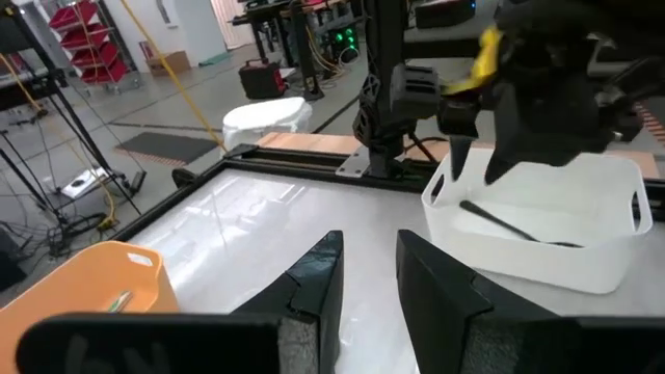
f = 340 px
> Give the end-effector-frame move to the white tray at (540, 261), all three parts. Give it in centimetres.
18.9 centimetres right, 12.0 centimetres down and 18.5 centimetres forward
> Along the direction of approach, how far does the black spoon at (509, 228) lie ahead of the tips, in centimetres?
28.1 centimetres
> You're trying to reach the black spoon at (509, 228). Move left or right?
right
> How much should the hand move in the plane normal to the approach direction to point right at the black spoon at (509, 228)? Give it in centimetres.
20.6 centimetres right and 13.2 centimetres down
